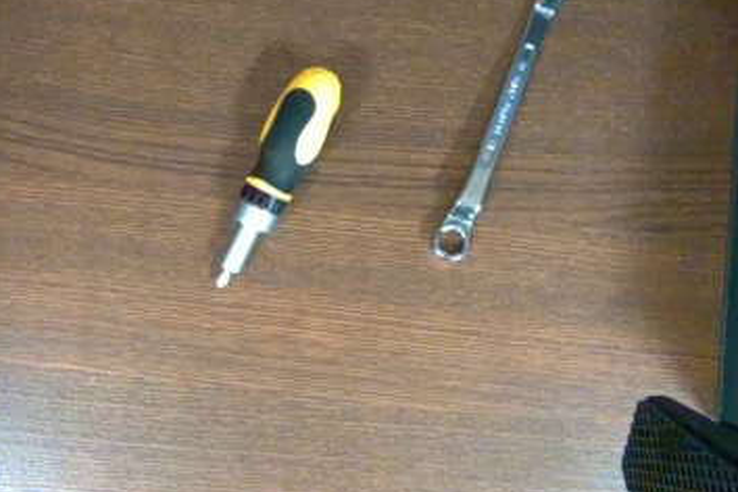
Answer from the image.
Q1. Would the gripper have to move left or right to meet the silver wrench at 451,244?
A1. Right

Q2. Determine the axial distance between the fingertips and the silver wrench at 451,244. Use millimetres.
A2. Approx. 233 millimetres

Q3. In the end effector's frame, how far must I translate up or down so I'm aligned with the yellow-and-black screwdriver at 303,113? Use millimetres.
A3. Down by 35 millimetres

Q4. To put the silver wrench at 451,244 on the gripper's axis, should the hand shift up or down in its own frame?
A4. Down

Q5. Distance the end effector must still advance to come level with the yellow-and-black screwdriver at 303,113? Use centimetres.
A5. Approx. 23.8 centimetres

